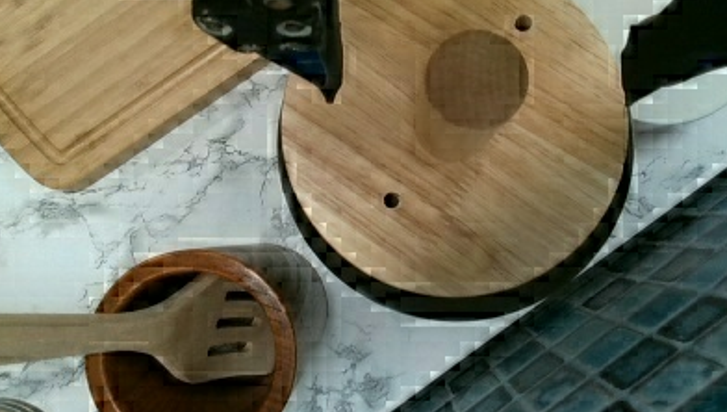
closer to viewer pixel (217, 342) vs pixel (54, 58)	pixel (217, 342)
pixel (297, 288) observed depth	35.6 centimeters
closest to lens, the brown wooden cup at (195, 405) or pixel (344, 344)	the brown wooden cup at (195, 405)
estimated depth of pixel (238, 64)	38.0 centimeters
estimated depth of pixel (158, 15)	38.2 centimeters
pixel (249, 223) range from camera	39.4 centimeters
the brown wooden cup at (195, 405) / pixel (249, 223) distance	13.5 centimeters
